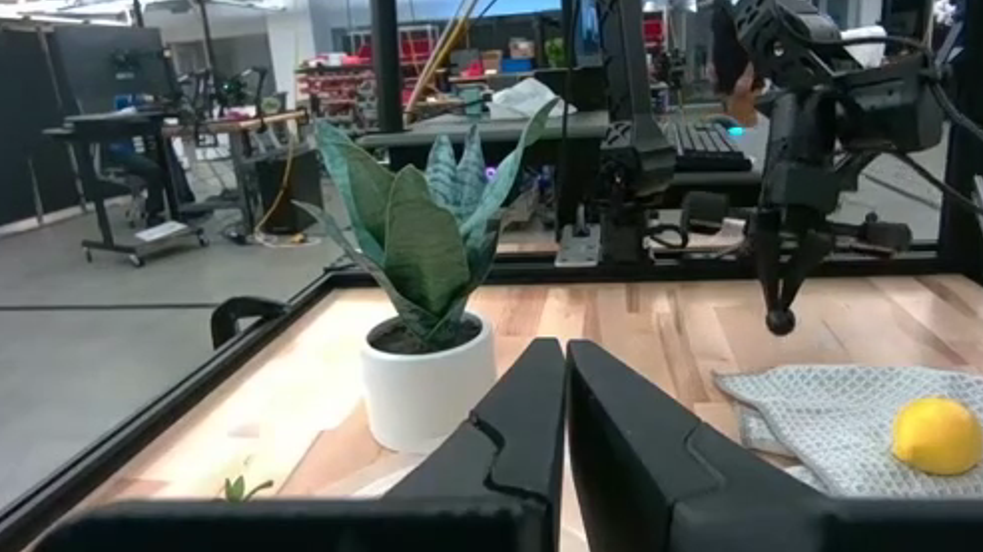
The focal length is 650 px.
For a vector drawn from the potted plant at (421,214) to the lemon in image coordinates, does its horizontal component point right or left?

Right.

If the lemon and the potted plant swapped places, which way would the lemon have to move across the image, left or right?

Left.

